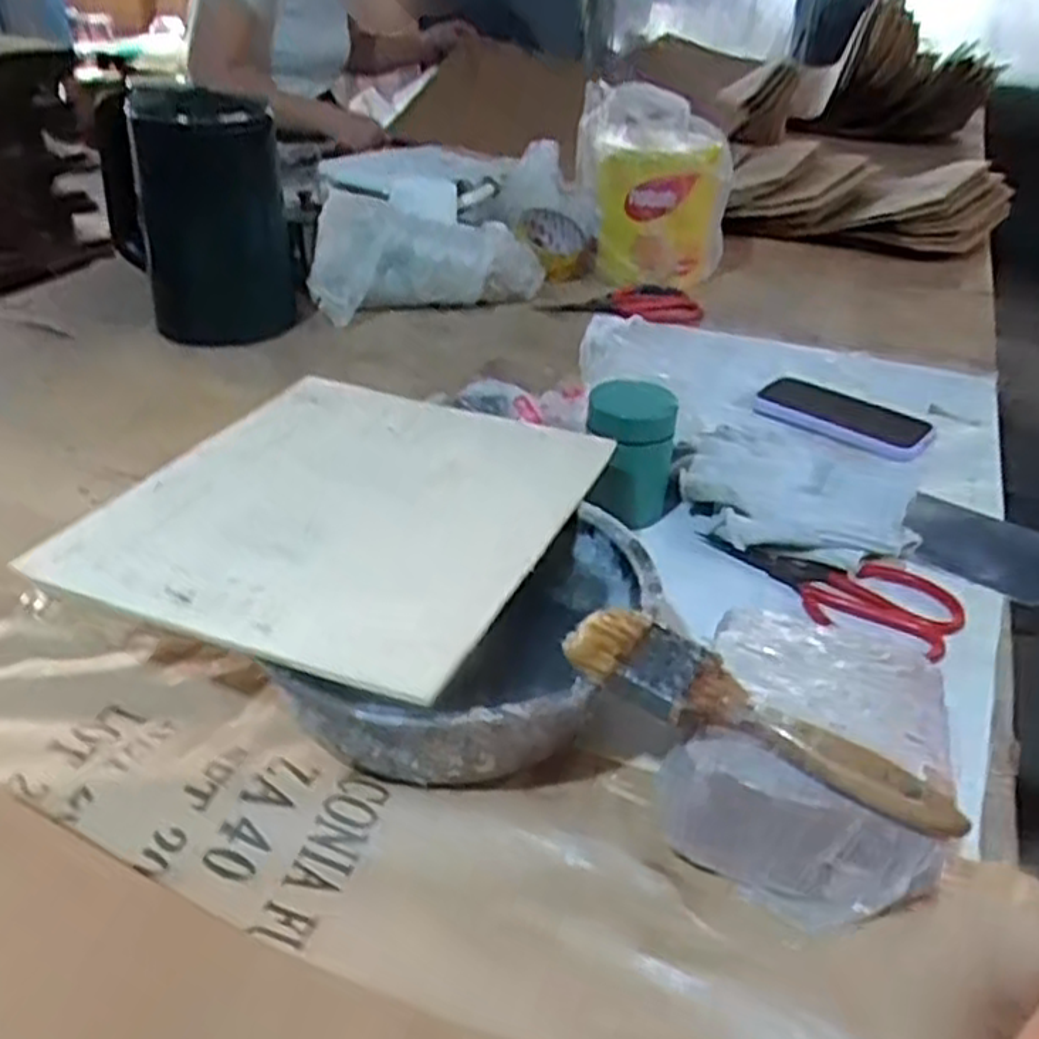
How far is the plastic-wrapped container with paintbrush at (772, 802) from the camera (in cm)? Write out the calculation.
Opposite edges: (804, 620), (804, 926)
Physical size parallel to the image plane ~ 14.7 cm
Size in pixels = 926 - 620 = 306 px
Focal length ~ 950 px
Distance from the camera = focal length * physical size / size in pixels = 950 * 14.7 / 306 = 45.6 cm
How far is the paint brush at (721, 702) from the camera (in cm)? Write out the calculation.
Opposite edges: (576, 627), (968, 831)
Physical size parallel to the image plane ~ 18.7 cm
Size in pixels = sqrt((968 - 576)**2 + (831 - 627)**2) = 442 px
Distance from the camera = focal length * physical size / size in pixels = 950 * 18.7 / 442 = 40.2 cm
